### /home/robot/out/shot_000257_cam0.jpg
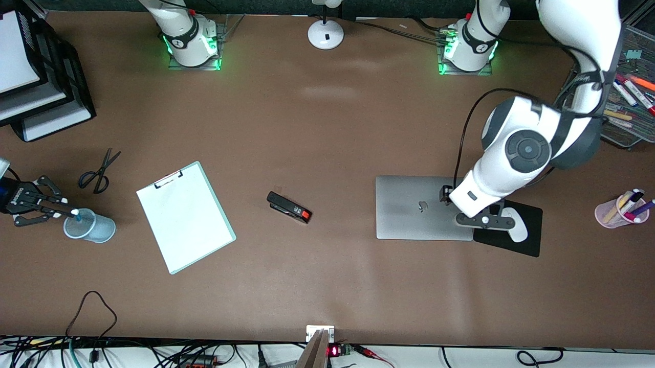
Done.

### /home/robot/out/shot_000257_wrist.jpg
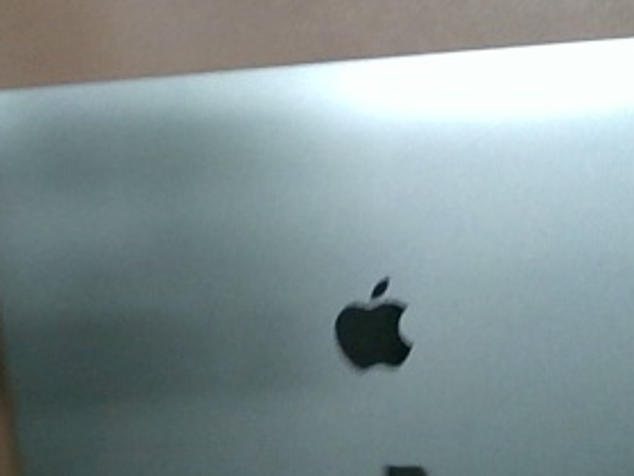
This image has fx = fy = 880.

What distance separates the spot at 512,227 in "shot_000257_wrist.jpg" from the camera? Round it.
roughly 14 inches
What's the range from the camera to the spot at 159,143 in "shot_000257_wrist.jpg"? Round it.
roughly 13 inches
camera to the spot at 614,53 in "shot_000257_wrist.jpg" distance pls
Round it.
roughly 14 inches
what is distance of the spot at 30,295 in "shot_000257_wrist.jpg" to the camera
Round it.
roughly 14 inches
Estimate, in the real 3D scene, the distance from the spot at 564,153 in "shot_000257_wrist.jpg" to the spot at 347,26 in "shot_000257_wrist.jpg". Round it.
roughly 4 inches
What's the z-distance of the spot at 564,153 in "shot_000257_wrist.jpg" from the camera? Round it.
roughly 14 inches
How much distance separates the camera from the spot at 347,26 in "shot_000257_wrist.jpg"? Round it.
roughly 13 inches
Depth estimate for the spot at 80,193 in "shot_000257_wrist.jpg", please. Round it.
roughly 14 inches
